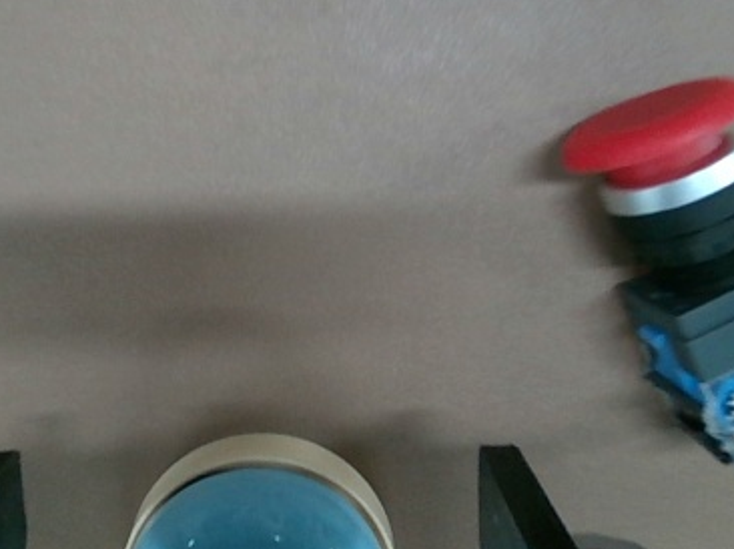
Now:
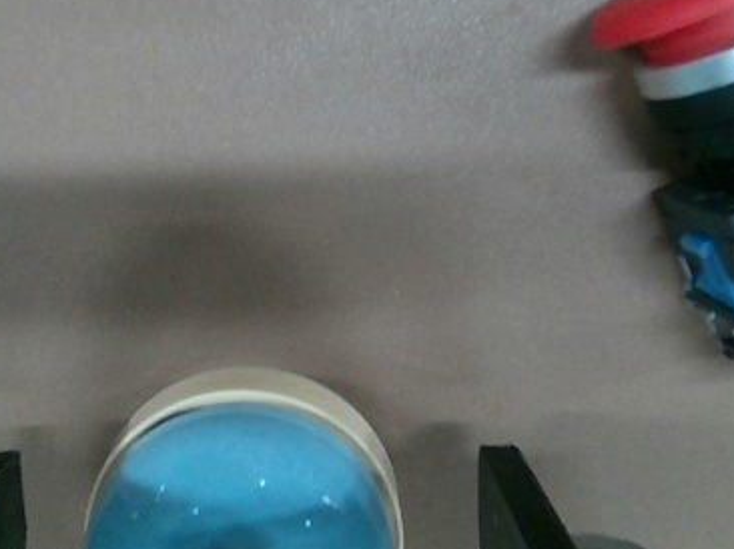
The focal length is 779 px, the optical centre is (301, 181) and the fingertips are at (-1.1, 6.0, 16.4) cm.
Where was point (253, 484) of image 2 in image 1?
[271, 541]
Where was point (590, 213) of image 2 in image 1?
[564, 303]
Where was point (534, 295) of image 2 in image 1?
[515, 373]
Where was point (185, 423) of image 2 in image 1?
[212, 487]
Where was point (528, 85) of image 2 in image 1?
[510, 192]
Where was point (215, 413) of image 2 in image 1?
[239, 478]
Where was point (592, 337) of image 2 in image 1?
[564, 410]
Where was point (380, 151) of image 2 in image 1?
[383, 245]
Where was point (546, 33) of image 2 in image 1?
[526, 147]
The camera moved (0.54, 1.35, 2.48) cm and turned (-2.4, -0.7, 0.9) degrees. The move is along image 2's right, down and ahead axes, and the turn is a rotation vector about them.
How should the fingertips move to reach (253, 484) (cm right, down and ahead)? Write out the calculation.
In image 1: (271, 541)
Lens distortion: small
With the camera's turn undone = (271, 541) rotated by (2.4, 0.7, -0.9) degrees = (286, 502)
Disparity in x = 286 - 253 = 33 px
Pixels from centre = 286 - 301 = -15 px
Depth = (focal length * move right - pixels from centre * move ahead) / disparity = (779 * 0.54 - (-15) * 2.48) / 33 = (420.66 - (-37.2)) / 33 = 457.86 / 33 = 13.9 cm
Right of the camera = (x - centre x) * depth / focal length = (253 - 301) * 13.9 / 779 = -0.9 cm
Down from the camera = (y - centre y) * depth / focal length = (484 - 181) * 13.9 / 779 = 5.4 cm
From the fingertips = (right, down, depth) - fingertips = (-0.9, 5.4, 13.9) - (-1.1, 6.0, 16.4) = (0.2, -0.6, -2.5) cm
Between the fingers? yes
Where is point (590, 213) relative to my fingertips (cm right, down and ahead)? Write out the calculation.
In image 1: (564, 303)
Lens distortion: small
With the camera's turn undone = (564, 303) rotated by (2.4, 0.7, -0.9) degrees = (575, 266)
Disparity in y = 266 - 213 = 53 px
Pixels from centre = 266 - 181 = 85 px
Depth = (focal length * move down - pixels from centre * move ahead) / disparity = (779 * 1.35 - 85 * 2.48) / 53 = (1051.65 - 210.8) / 53 = 840.85 / 53 = 15.9 cm
Right of the camera = (x - centre x) * depth / focal length = (590 - 301) * 15.9 / 779 = 5.9 cm
Down from the camera = (y - centre y) * depth / focal length = (213 - 181) * 15.9 / 779 = 0.7 cm
From the fingertips = (right, down, depth) - fingertips = (5.9, 0.7, 15.9) - (-1.1, 6.0, 16.4) = (7.0, -5.3, -0.5) cm
Between the fingers? no
